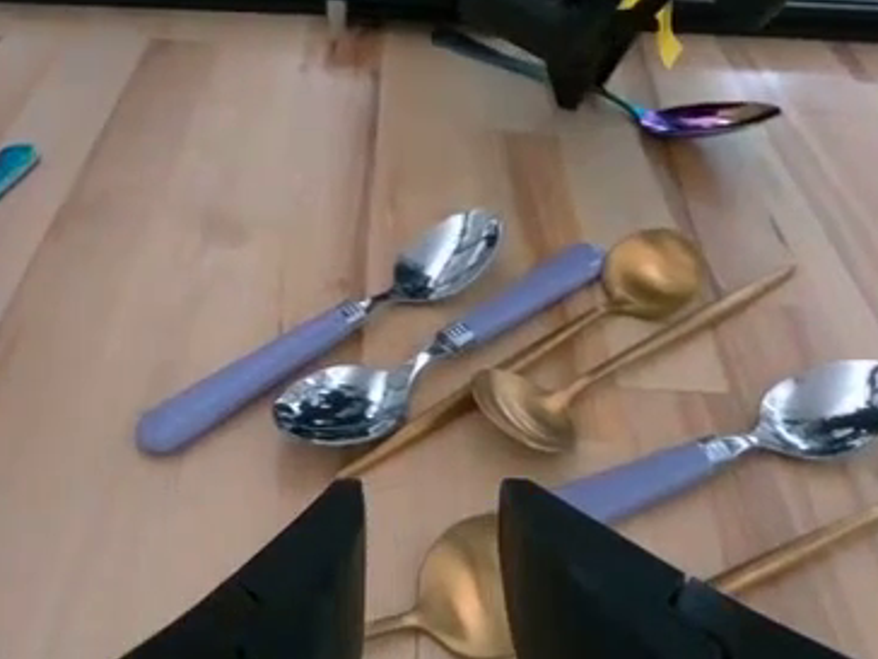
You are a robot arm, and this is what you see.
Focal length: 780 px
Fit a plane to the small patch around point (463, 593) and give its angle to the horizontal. 32°
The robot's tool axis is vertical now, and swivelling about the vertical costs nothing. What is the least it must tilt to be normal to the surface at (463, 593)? 32°
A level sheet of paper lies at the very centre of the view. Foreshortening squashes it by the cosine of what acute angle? 47°
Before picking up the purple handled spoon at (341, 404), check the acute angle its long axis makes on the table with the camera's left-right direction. 42°
